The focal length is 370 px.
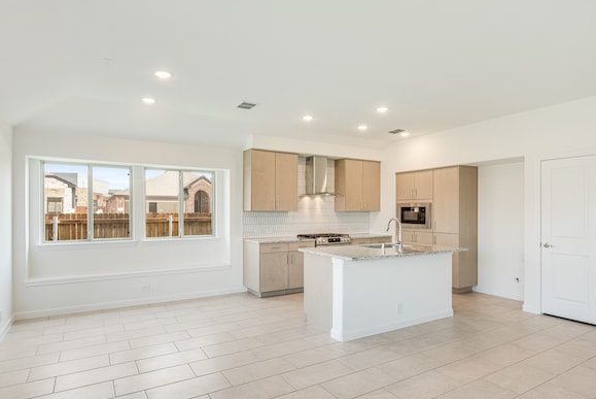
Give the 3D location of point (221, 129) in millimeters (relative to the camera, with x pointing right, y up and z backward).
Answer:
(-1122, 1026, -5483)

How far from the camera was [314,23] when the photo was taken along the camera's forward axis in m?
2.63

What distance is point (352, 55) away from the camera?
10.5ft

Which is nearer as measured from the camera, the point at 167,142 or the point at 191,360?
the point at 191,360

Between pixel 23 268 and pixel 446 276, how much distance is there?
17.5ft

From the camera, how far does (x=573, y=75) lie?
3.73m

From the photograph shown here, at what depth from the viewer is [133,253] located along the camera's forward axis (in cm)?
547

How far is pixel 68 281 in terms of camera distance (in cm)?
483

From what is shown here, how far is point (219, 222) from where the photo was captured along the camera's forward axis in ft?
20.7

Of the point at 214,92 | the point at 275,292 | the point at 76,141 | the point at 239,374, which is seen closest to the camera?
the point at 239,374

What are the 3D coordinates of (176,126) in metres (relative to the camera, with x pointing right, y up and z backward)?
(-1.68, 1.01, -5.15)

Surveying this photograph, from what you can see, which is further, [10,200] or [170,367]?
[10,200]

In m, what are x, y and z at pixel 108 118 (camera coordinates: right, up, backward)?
(-2.38, 1.02, -4.65)

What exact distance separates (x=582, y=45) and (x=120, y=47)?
3678 millimetres

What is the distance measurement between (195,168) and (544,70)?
4.63 metres

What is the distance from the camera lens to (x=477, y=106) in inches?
188

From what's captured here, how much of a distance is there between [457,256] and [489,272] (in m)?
0.69

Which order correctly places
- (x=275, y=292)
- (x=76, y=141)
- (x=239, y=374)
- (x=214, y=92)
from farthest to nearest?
(x=275, y=292) > (x=76, y=141) > (x=214, y=92) > (x=239, y=374)

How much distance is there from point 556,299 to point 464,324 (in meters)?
1.34

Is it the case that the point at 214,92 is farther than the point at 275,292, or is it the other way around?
the point at 275,292

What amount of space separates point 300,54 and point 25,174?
3.87 metres

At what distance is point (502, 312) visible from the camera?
495cm

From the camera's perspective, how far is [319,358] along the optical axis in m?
3.38
